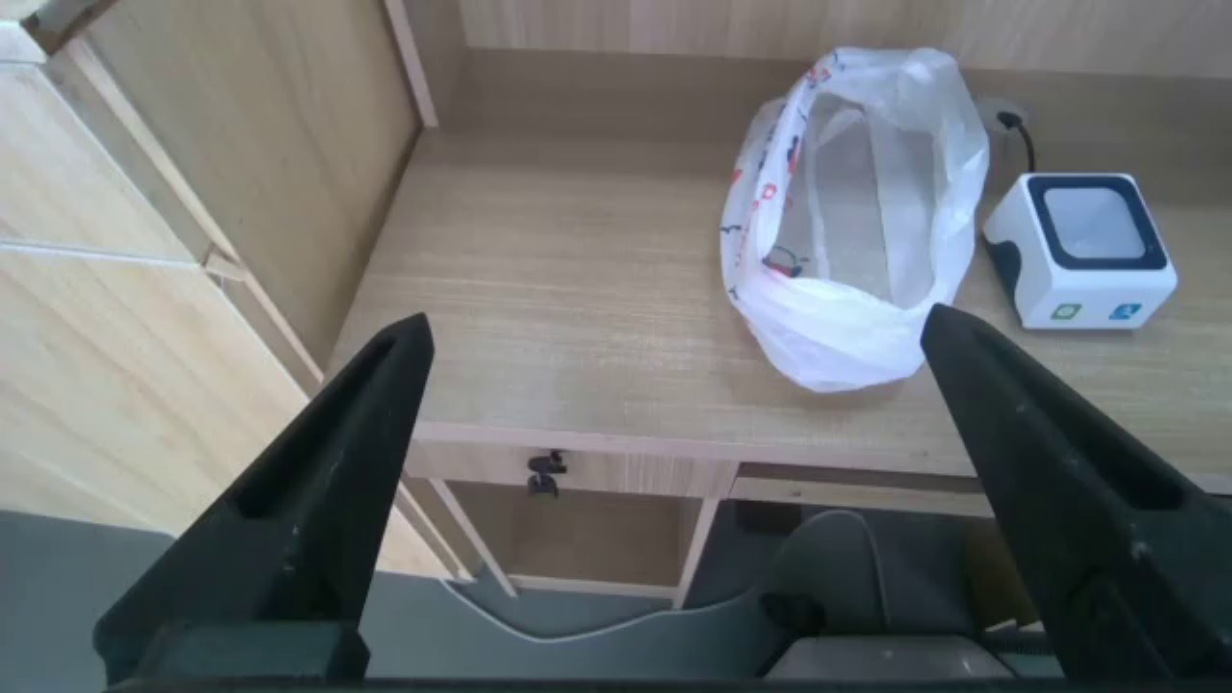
how wide is the bag, more than 15 cm?
(A) No
(B) Yes
=> (B)
Given the scanner and the bag, return the one closer to the camera.
(A) the scanner
(B) the bag
=> (A)
